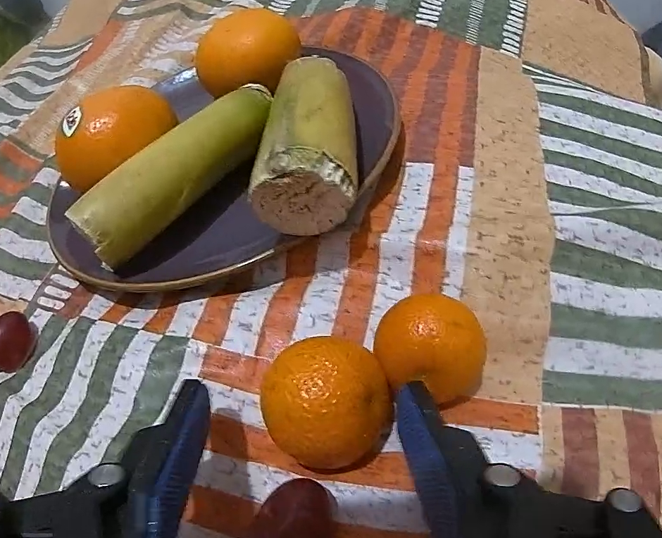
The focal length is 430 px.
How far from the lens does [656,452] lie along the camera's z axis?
0.104m

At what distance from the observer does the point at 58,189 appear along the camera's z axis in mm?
212

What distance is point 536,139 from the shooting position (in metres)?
0.195

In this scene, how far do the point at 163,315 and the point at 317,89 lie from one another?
0.354ft

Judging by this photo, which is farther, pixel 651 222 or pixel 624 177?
pixel 624 177

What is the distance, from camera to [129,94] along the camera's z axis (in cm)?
18.4

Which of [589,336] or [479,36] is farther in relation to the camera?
[479,36]

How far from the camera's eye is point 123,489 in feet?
0.226

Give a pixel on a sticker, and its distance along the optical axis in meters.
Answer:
[71,122], 0.173 meters

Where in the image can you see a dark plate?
[214, 235]

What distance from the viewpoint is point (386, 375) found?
121mm

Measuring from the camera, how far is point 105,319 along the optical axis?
161 millimetres

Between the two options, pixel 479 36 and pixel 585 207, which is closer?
pixel 585 207

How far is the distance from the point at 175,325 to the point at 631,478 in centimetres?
16.7

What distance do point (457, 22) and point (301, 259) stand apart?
0.258 meters

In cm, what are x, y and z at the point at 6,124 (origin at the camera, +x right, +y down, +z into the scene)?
(-30.1, -14.1, 30.9)

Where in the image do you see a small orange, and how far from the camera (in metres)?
[325,401], 0.107 metres

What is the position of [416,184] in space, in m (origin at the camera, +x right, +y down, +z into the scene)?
(0.037, -0.037, 0.183)

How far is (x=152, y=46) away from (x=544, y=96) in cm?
31.7

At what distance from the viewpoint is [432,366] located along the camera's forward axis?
115 mm
